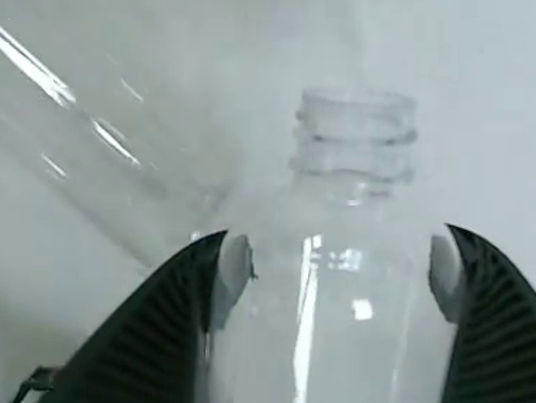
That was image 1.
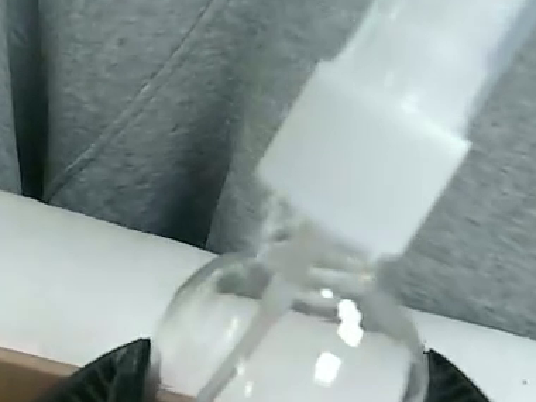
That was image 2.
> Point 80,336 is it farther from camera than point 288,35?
Nope.
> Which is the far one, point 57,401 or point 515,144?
Point 515,144.
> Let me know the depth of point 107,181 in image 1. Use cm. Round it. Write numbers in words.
Twenty-two centimetres.
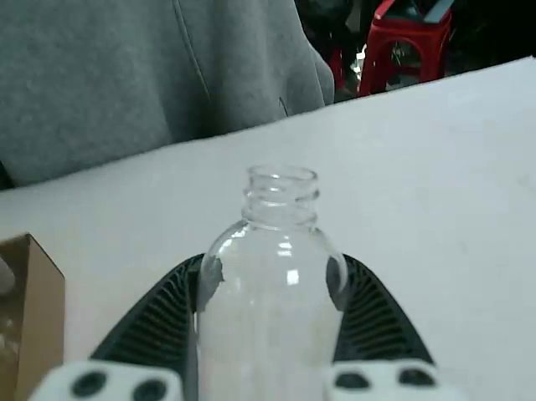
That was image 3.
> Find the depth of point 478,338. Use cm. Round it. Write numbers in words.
Twenty-three centimetres.
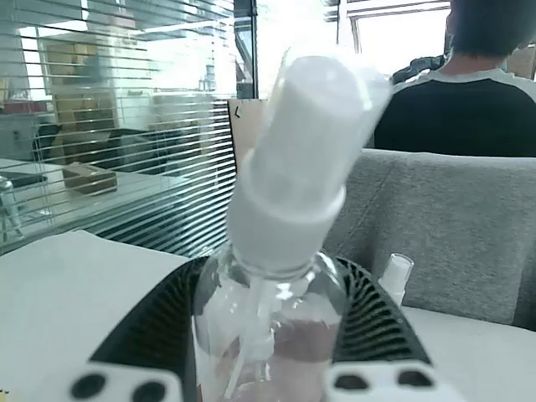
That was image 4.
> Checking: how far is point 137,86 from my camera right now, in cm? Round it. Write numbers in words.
One hundred six centimetres.
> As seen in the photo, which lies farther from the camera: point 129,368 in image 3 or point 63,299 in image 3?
Point 63,299 in image 3.
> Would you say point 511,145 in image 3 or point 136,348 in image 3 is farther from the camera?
Point 511,145 in image 3.
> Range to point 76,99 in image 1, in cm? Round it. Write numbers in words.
Twenty centimetres.
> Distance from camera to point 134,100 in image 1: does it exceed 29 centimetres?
Nope.
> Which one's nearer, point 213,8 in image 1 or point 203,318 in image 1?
Point 203,318 in image 1.
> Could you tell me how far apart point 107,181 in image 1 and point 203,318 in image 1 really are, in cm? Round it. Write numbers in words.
Twelve centimetres.
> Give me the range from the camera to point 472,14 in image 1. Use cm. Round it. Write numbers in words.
Seventeen centimetres.
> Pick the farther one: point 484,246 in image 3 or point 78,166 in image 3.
Point 78,166 in image 3.
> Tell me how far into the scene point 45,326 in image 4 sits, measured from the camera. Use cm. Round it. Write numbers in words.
Fifty-one centimetres.
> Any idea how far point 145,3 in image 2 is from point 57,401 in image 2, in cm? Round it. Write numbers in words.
Twenty-one centimetres.
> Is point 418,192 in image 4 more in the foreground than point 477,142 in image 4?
Yep.
